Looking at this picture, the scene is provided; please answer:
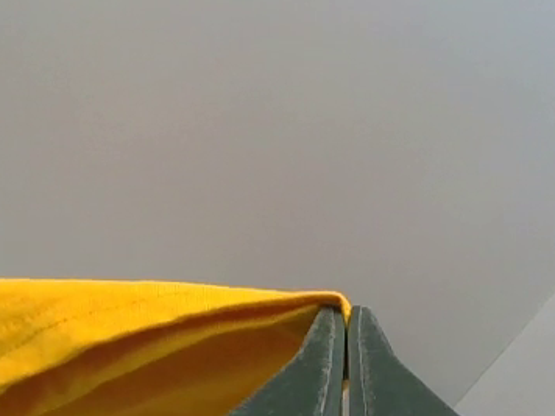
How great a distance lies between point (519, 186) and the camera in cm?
70.4

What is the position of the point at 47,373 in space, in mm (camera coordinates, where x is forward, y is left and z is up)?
(163, 59, -43)

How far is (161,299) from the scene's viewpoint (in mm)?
163

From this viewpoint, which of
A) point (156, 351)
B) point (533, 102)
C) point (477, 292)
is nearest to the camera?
point (156, 351)

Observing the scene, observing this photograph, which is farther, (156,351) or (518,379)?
(518,379)

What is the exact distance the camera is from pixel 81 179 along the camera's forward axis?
0.799m

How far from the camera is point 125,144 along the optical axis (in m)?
0.777

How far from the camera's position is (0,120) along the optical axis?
2.604 ft

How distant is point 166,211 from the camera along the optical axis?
793 mm

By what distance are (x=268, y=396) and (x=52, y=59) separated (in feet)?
2.458

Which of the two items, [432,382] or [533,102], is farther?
[432,382]

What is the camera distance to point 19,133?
795mm

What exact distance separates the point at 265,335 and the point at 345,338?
0.149 ft

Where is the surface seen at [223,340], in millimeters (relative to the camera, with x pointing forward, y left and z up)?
(162, 14, -35)

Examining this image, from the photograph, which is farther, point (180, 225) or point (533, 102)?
point (180, 225)

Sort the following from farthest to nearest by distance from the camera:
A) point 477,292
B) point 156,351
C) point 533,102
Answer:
point 477,292, point 533,102, point 156,351

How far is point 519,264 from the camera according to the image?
734mm

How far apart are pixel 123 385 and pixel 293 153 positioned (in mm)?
592

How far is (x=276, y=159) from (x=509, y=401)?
399 millimetres

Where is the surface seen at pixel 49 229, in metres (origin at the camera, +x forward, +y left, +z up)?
(0.825, 0.290, -0.030)

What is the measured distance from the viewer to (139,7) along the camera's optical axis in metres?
0.729

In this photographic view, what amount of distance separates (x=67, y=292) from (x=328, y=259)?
2.024ft

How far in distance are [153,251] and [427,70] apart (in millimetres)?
410
